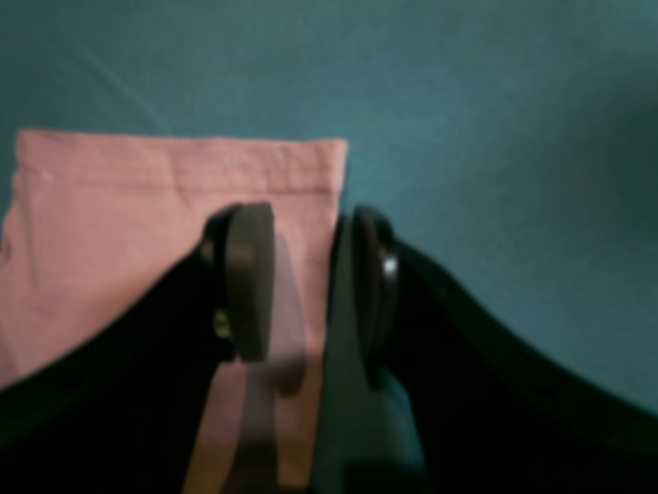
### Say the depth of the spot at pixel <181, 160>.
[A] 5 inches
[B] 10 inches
[A]

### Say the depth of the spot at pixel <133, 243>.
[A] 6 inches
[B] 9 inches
[A]

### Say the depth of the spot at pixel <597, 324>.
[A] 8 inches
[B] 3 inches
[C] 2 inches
[B]

